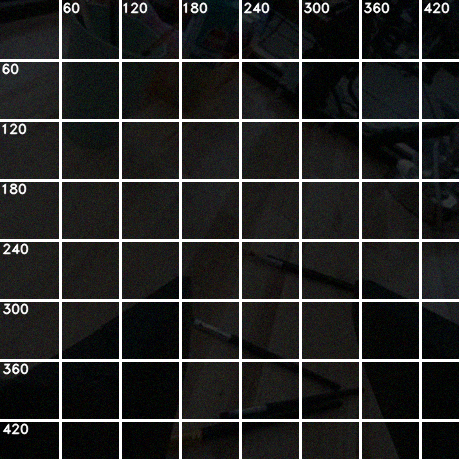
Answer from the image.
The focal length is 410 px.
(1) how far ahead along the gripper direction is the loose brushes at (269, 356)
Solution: 176 mm
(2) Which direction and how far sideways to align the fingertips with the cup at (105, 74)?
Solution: left: 119 mm
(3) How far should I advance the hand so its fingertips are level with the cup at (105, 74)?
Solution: 263 mm
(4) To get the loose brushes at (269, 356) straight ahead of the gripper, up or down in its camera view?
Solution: down
